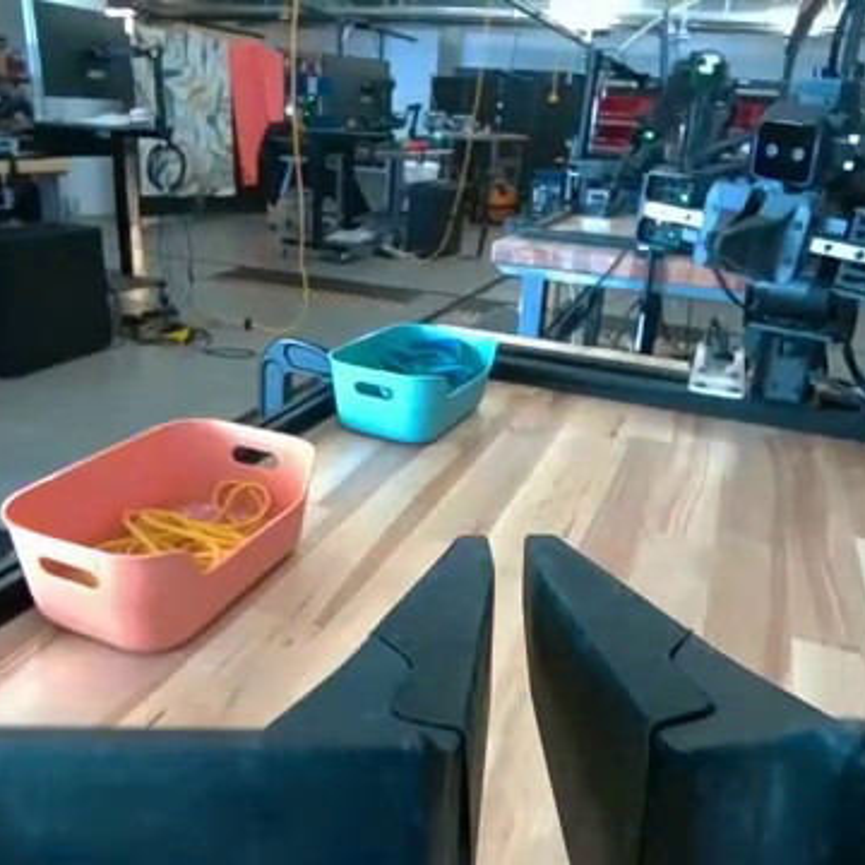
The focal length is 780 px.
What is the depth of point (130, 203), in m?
4.315
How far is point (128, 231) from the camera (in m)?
4.348
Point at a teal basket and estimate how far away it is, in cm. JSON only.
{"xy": [385, 388], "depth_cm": 59.4}
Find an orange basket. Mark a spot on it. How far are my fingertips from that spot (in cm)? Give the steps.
Where the fingertips would meet: at (514, 575), depth ≈ 11.0 cm
Orange basket: at (135, 601), depth ≈ 34.0 cm
Ahead = object depth − fingertip depth = 34.0 − 11.0 = 23.0 cm
Right of the fingertips ≈ -14.4 cm
Down from the fingertips ≈ 5.2 cm
Straight-line distance = √(ahead² + right² + down²) = √(23.0² + (-14.4)² + 5.2²) = 27.6 cm
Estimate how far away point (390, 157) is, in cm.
507.0
